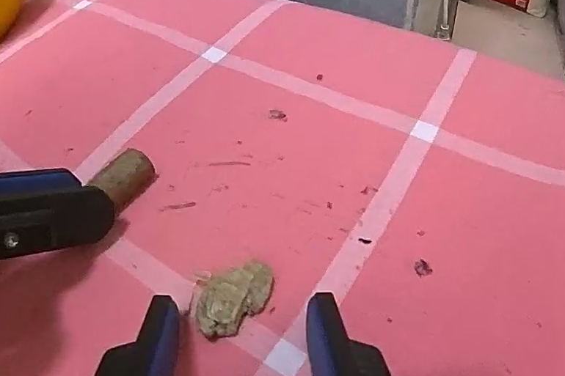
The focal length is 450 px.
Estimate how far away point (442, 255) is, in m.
0.130
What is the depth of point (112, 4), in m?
0.250
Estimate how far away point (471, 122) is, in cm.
16.5
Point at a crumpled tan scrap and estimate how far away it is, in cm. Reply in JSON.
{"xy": [235, 297], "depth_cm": 12.6}
